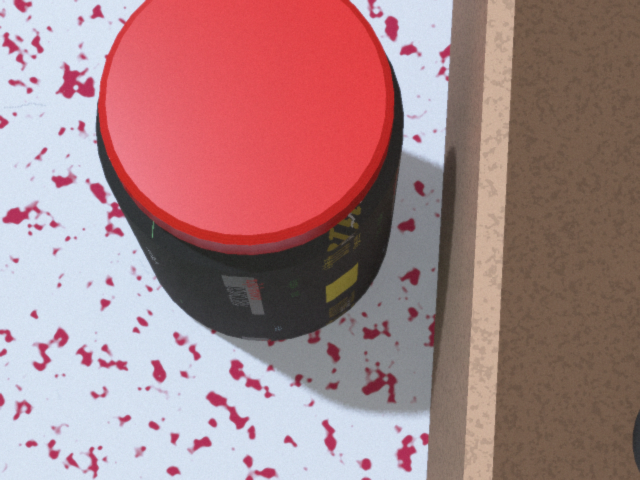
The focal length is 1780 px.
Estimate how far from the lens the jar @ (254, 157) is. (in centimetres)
41.6 cm.
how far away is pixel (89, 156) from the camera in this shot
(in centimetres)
55.4 cm.
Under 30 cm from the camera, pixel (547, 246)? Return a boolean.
False
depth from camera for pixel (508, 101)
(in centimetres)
38.0 cm.
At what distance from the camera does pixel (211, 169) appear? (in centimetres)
41.6 cm.
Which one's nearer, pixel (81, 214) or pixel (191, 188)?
Pixel (191, 188).
